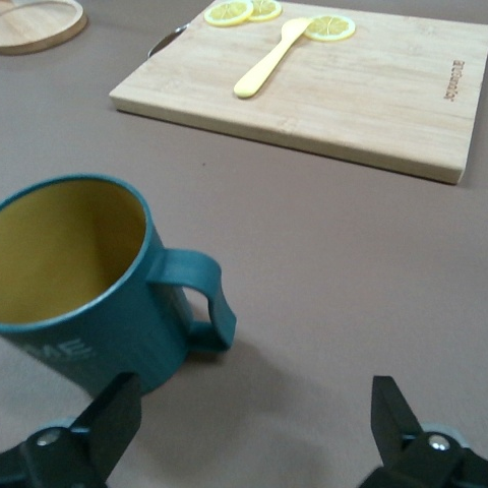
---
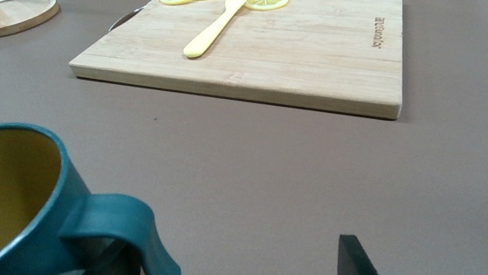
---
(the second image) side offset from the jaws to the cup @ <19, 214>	11.3 cm to the left
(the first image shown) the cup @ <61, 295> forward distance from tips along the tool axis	5.9 cm
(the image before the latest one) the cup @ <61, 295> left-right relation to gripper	Left
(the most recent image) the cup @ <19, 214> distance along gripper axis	0.7 cm
